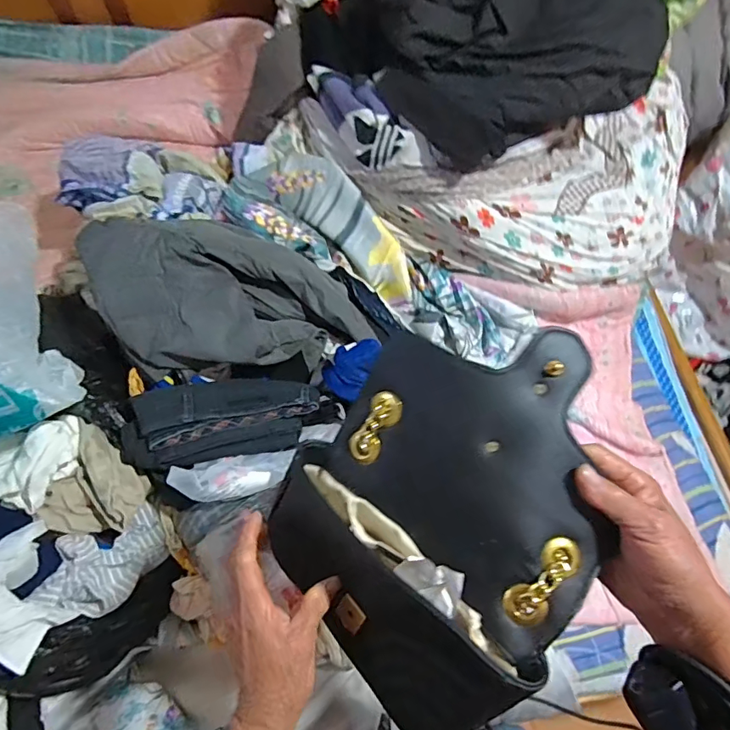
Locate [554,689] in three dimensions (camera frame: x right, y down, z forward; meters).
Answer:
(0.301, 0.515, 0.715)

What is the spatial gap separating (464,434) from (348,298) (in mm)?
567

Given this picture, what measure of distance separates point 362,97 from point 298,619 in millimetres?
858

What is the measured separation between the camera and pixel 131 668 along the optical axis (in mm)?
730

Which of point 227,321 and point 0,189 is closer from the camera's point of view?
point 227,321

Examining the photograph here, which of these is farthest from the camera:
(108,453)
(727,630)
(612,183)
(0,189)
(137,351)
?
(0,189)

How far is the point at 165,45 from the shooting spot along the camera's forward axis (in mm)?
1454

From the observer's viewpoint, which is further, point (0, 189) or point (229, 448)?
point (0, 189)

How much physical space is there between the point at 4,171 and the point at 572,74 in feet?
4.286

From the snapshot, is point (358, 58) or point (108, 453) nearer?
point (108, 453)

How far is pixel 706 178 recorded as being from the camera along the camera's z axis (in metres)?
1.259

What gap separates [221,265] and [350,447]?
504 mm

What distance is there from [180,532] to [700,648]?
26.81 inches

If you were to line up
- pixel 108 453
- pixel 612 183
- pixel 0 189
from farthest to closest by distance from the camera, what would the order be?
1. pixel 0 189
2. pixel 612 183
3. pixel 108 453

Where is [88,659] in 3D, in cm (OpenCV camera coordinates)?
(-37.6, 40.3, 65.0)

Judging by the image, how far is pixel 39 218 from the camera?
4.134 feet

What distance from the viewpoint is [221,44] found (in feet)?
4.485

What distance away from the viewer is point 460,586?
0.306 meters

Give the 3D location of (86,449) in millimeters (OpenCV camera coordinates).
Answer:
(-387, 121, 692)

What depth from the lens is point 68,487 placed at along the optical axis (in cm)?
69.5

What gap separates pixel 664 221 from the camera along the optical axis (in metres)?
0.975

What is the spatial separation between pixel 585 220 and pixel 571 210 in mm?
31

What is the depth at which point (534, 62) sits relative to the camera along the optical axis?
0.799 metres
